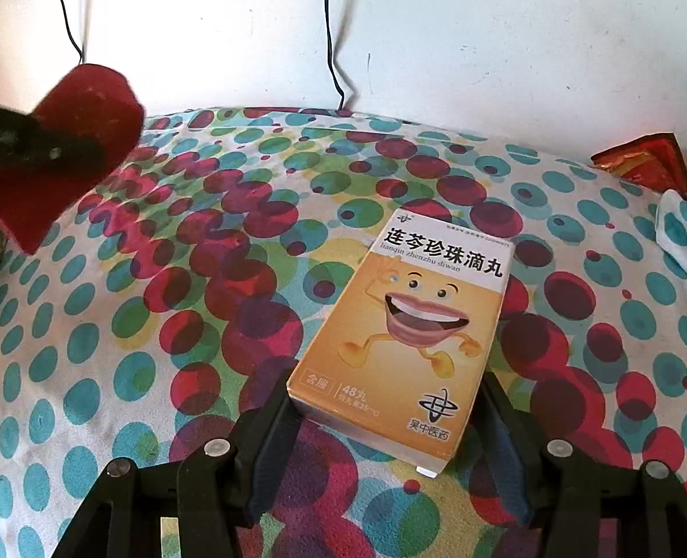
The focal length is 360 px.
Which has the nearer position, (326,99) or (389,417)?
(389,417)

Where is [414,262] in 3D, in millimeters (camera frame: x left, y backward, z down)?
(-24, -120, -6)

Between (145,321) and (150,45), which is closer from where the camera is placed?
(145,321)

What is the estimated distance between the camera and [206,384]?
0.130 metres

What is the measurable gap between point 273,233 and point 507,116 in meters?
0.187

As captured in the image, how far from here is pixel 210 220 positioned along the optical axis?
19.4cm

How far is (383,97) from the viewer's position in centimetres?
24.8

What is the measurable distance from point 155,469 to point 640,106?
1.054ft

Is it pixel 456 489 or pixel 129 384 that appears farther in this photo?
pixel 129 384

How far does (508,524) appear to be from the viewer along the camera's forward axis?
8.5 centimetres

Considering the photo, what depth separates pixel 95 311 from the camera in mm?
158

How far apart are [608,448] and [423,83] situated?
252 millimetres

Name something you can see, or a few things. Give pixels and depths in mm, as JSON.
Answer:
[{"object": "cloth", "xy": [101, 388], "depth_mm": 129}, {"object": "red snack packet", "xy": [644, 163], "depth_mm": 179}, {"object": "yellow medicine box", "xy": [419, 313], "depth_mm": 106}]

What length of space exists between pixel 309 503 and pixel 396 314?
69mm

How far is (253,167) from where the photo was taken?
0.740 feet

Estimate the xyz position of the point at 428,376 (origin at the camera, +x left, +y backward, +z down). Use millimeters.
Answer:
(-23, -93, 27)

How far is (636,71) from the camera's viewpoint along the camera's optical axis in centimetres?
14.7

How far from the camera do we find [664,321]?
0.123 metres
